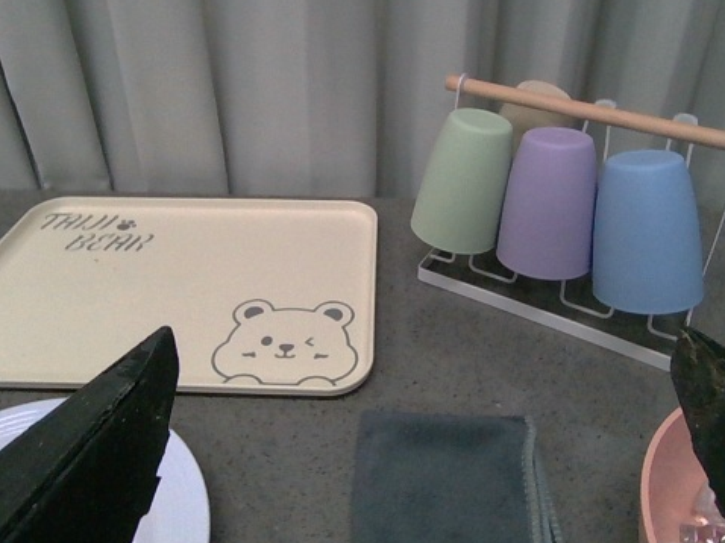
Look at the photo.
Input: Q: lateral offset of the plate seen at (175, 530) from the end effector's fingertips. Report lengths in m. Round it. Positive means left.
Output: 0.12
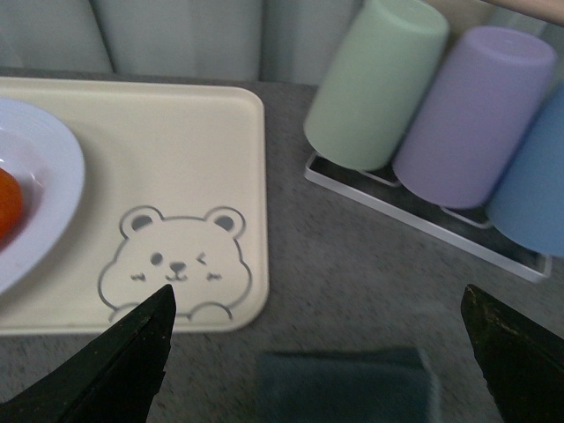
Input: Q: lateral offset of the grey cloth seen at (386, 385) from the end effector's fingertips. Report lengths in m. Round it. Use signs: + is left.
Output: -0.06
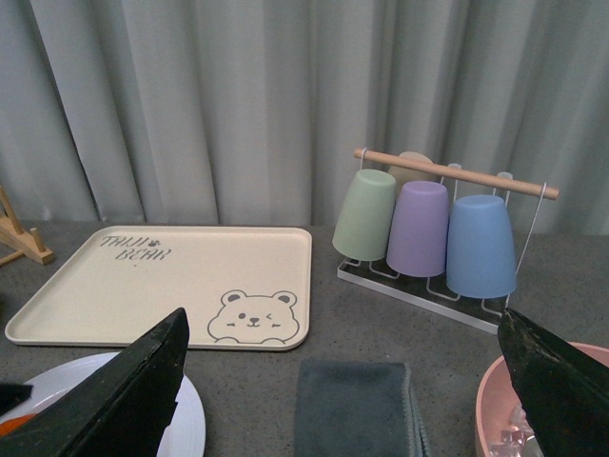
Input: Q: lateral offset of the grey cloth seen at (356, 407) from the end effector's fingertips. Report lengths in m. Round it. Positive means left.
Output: -0.04
